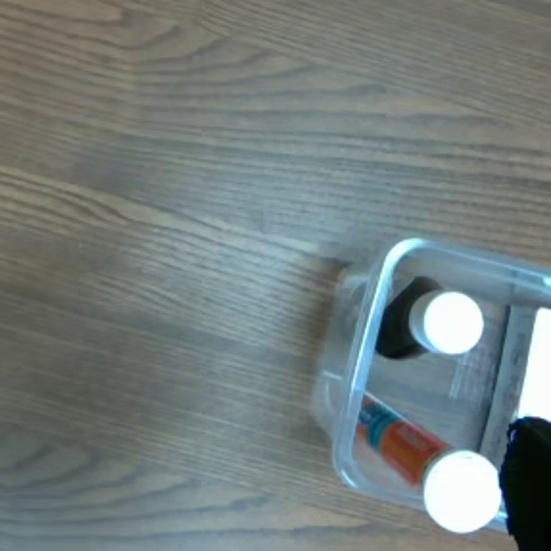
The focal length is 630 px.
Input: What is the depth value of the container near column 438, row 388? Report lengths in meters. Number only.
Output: 0.412
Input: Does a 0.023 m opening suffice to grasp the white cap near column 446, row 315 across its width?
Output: No
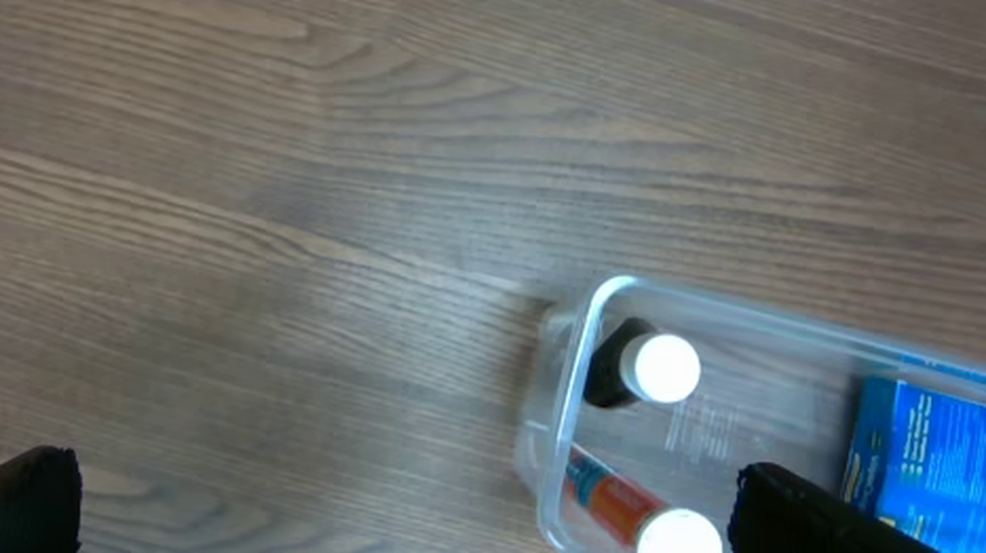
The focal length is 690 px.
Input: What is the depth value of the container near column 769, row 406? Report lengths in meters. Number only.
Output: 0.422
